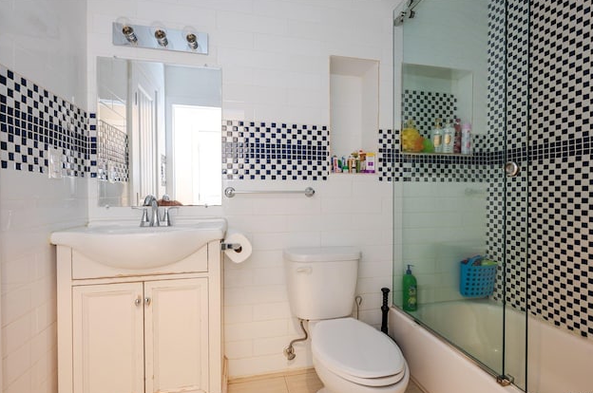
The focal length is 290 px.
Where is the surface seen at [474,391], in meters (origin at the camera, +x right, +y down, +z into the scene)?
(0.75, 0.82, 1.22)

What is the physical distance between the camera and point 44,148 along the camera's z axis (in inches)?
47.5

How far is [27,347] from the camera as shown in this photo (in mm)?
1095

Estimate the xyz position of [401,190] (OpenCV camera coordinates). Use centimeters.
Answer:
(67, -4, 187)

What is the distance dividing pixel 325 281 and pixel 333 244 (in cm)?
30

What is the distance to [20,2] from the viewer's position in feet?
3.50

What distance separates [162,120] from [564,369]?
2363mm

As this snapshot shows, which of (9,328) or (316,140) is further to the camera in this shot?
(316,140)

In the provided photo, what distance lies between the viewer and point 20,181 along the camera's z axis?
1.07 m

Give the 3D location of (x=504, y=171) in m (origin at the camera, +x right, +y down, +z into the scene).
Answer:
(0.86, -0.10, 1.21)

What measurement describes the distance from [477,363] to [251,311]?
1141 millimetres

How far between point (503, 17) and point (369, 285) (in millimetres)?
1540

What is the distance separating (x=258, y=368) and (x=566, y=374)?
153cm

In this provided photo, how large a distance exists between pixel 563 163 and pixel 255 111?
1.63 metres

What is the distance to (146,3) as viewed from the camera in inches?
61.9

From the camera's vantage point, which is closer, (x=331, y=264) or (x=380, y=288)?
(x=331, y=264)

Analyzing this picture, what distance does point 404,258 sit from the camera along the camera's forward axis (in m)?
1.86

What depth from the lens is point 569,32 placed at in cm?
144

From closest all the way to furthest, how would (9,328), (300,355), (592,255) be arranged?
(9,328) → (592,255) → (300,355)

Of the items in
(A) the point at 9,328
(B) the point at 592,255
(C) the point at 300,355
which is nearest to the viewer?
(A) the point at 9,328

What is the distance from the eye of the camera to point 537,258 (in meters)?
1.58

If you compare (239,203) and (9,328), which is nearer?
(9,328)

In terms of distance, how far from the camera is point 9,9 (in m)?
1.01
